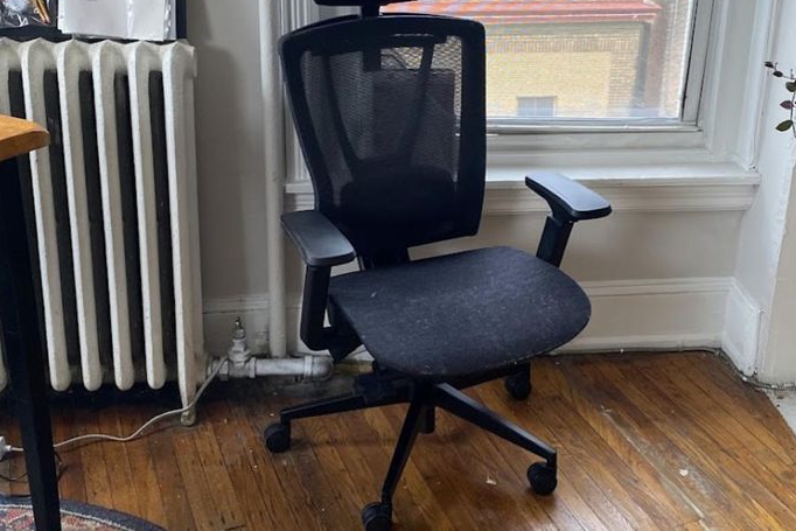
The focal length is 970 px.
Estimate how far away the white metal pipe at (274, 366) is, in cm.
239.8
